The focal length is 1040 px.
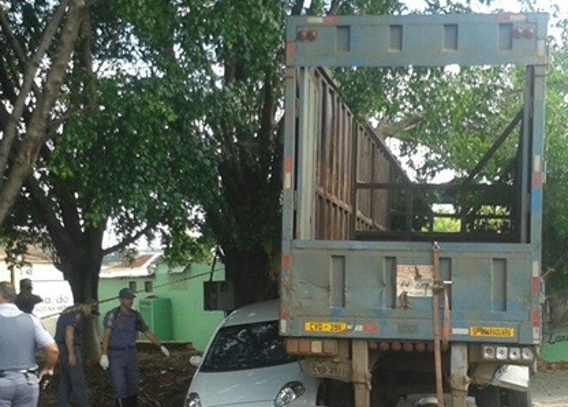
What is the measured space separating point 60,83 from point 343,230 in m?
3.59

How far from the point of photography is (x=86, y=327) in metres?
18.3

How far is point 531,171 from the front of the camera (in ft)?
31.1

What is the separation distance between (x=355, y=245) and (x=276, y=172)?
670 cm

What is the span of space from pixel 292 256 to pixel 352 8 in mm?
5907

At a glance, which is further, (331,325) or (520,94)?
(520,94)

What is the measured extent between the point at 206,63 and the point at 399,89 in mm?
2825

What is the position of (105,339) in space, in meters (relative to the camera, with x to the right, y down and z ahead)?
(-2.11, 1.61, 12.34)

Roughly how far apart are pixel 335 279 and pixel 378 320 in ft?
1.80

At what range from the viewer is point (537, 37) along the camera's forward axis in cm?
940

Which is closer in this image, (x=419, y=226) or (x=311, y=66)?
(x=311, y=66)

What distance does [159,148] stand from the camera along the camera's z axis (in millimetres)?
12377

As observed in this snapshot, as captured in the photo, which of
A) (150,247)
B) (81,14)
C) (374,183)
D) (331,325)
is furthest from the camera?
(150,247)

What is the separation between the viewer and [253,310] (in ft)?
41.2

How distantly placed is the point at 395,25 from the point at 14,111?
13.7 ft

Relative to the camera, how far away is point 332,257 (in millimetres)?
9502

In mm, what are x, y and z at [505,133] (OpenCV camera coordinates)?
(2913, -925, 13521)

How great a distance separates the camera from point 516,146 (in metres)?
13.5

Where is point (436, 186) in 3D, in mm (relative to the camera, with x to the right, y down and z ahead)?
(2220, -250, 15046)

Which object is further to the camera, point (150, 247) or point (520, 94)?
point (150, 247)

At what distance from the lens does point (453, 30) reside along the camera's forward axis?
9628 mm

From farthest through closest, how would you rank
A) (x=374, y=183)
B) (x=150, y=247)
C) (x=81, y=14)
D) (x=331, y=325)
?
(x=150, y=247), (x=374, y=183), (x=81, y=14), (x=331, y=325)

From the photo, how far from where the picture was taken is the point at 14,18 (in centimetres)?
1503
